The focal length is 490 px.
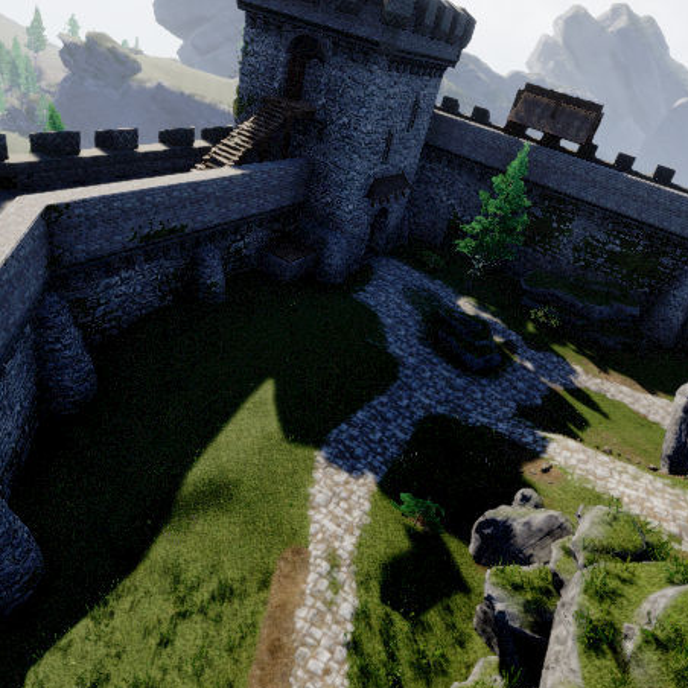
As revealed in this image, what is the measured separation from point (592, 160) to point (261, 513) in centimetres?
3609

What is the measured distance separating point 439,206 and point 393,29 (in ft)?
61.6

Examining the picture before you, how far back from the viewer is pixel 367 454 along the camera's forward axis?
20.1 metres

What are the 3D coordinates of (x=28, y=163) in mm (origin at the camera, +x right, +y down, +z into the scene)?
(-12742, -7430, 20216)

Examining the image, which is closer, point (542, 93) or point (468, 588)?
point (468, 588)

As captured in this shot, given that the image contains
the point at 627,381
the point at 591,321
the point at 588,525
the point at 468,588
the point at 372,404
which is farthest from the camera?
the point at 591,321

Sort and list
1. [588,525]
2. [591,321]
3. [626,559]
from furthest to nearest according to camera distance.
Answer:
[591,321] → [588,525] → [626,559]

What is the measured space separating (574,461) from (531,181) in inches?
992

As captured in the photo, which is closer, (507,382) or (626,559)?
(626,559)

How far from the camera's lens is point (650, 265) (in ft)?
114

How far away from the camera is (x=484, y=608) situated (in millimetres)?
14729

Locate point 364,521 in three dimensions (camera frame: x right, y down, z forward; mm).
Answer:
(806, 6095, 17570)

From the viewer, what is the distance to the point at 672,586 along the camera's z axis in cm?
1187

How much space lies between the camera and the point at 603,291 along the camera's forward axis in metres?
33.7

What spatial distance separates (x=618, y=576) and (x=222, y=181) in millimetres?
22428

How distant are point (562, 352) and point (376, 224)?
16281 millimetres

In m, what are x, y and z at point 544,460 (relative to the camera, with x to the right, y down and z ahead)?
(7.89, 4.47, 18.96)

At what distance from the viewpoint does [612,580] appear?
1214 cm

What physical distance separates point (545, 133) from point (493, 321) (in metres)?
15.4

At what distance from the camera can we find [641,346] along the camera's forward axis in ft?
110

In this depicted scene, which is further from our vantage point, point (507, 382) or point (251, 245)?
point (251, 245)

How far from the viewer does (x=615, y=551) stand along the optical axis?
43.8 ft

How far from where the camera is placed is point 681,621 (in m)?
10.5
